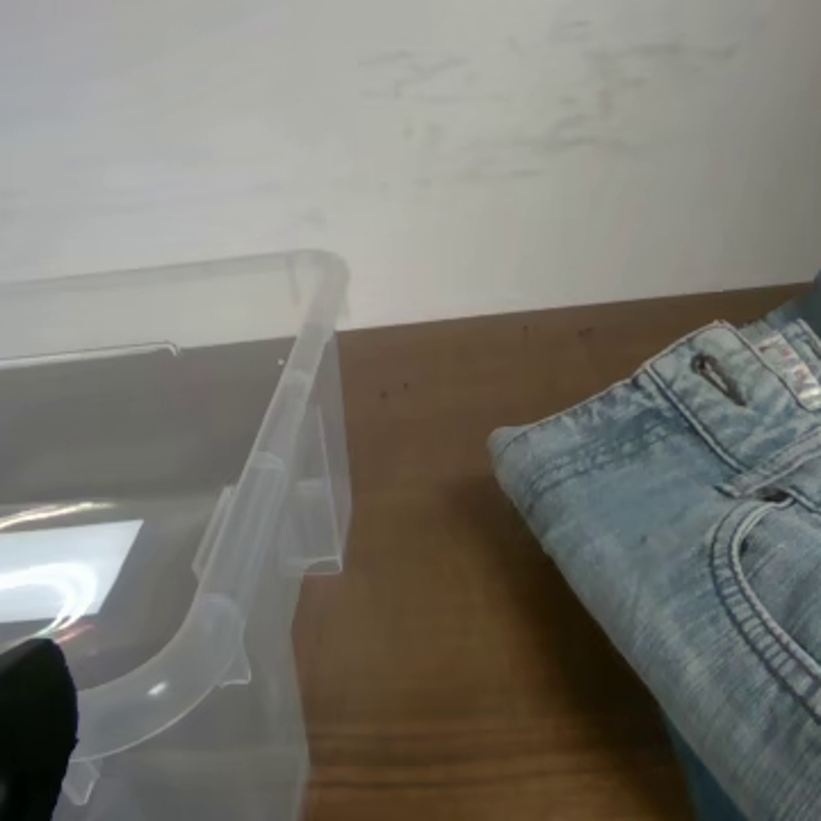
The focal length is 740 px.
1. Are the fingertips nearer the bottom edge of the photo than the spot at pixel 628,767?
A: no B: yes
A
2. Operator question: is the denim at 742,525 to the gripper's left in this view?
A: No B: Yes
A
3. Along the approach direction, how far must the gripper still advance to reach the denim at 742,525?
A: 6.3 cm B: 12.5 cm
B
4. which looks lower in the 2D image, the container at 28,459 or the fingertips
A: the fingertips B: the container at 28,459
A
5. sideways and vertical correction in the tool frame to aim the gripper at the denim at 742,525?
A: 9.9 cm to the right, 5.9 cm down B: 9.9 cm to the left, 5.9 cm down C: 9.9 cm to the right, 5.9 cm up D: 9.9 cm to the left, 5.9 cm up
A
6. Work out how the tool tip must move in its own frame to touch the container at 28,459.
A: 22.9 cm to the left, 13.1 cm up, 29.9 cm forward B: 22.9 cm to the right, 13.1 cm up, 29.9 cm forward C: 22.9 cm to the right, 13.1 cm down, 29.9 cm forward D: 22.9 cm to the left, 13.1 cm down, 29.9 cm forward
D
